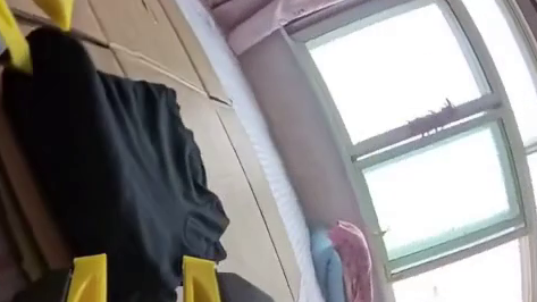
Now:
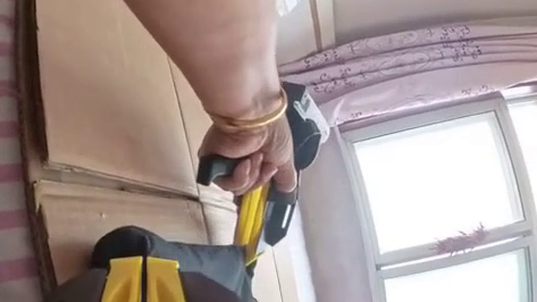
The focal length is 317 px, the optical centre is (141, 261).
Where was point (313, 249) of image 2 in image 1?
[284, 149]
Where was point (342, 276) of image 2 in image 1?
[318, 172]
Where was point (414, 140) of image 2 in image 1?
[364, 29]
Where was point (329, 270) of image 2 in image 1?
[304, 168]
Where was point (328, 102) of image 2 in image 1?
[268, 5]
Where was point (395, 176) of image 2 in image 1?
[352, 67]
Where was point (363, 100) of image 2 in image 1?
out of view
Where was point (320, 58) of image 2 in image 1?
out of view
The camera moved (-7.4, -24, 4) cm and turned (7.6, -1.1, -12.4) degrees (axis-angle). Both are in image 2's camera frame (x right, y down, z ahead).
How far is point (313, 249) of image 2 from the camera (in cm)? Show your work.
Match in image 1: (284, 149)
Lens distortion: too large to triangulate
Depth by eye ≈ 276.7 cm
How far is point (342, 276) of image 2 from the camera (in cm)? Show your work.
Match in image 1: (318, 172)
Lens distortion: too large to triangulate
Depth by eye ≈ 266.8 cm
